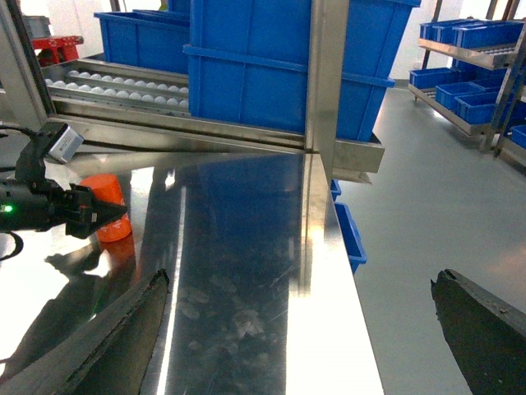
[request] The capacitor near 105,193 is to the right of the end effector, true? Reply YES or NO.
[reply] NO
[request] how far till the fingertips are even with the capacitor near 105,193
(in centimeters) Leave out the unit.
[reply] 28.2
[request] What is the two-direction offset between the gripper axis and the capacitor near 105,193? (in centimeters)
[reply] 21.7 left, then 12.4 down
